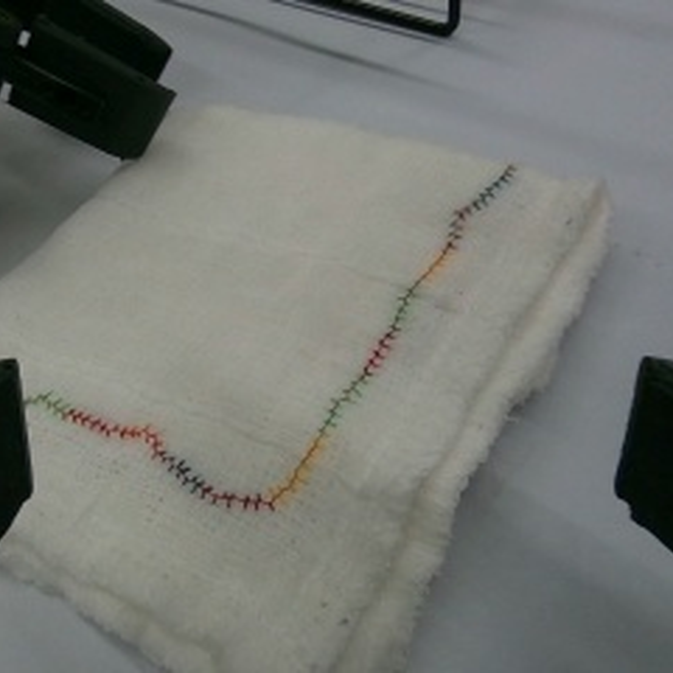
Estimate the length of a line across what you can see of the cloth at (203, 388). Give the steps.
Actual size: about 14.2 cm
Edge pixels: (89, 615), (336, 127)
Size in the image = sqrt((336 - 89)^2 + (615 - 127)^2) = 547 px
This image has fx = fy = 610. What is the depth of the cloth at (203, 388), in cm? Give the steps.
Depth = focal length * actual size / size in the image = 610 * 14.2 / 547 = 15.8 cm
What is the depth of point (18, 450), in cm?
8.6
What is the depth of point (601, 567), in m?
0.12
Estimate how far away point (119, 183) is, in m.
0.19
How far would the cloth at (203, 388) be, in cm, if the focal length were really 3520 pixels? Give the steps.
Depth = focal length * actual size / size in the image = 3520 * 14.2 / 547 = 91.4 cm
